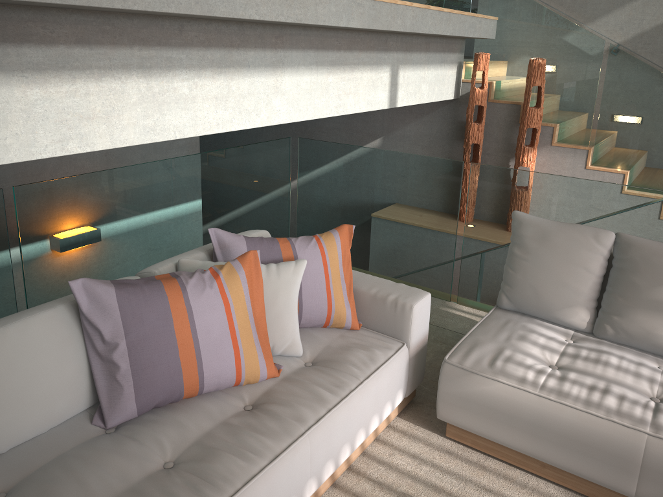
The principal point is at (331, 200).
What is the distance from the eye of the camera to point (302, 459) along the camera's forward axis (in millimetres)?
1927

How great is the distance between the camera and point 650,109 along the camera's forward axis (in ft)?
16.0

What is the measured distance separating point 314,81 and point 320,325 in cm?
169

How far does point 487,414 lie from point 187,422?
120cm

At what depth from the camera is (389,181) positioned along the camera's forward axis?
4.00 m

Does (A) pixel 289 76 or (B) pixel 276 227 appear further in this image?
(B) pixel 276 227

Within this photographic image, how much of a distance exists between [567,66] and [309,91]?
2794mm

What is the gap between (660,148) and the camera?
16.0 feet

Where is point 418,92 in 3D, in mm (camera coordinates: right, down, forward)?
(746, -929, 4904)

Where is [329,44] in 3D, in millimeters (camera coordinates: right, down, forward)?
(-11, -1010, 3713)

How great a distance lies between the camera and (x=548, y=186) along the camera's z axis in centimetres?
339

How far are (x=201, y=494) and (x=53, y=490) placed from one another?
426 millimetres

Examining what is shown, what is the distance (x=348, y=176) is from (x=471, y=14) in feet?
6.04

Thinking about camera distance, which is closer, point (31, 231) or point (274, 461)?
point (274, 461)

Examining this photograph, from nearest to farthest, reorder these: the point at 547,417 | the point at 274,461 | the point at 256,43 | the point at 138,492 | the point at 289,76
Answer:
the point at 138,492 → the point at 274,461 → the point at 547,417 → the point at 256,43 → the point at 289,76

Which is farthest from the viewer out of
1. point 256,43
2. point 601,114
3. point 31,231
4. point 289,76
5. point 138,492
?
point 601,114

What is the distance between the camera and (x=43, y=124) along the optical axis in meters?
2.23

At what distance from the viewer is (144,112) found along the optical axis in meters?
2.61

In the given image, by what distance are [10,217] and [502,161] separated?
4241 millimetres

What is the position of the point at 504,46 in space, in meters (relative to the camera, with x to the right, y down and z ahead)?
(1.65, -1.46, 5.44)

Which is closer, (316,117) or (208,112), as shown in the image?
(208,112)

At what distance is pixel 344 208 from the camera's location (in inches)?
168

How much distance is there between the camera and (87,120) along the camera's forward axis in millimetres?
2383
